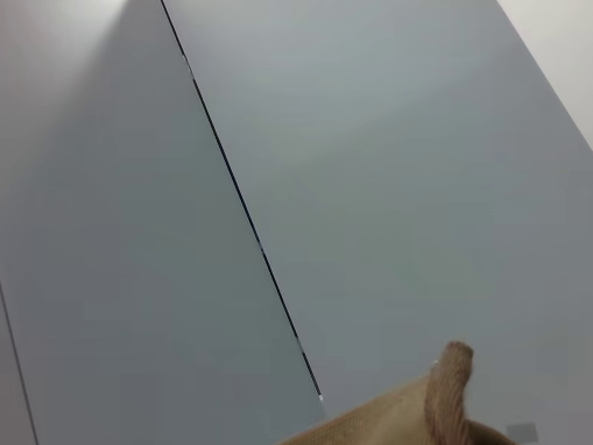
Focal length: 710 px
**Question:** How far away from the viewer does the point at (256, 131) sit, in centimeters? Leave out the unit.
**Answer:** 104

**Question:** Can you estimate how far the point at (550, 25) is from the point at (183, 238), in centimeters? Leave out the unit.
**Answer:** 119

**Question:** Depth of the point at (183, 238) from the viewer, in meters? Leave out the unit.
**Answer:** 0.87

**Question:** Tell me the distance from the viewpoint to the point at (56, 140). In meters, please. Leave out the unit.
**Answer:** 0.76

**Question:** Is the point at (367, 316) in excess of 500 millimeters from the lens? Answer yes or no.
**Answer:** Yes

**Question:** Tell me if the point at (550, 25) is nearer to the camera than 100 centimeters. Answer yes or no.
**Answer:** No

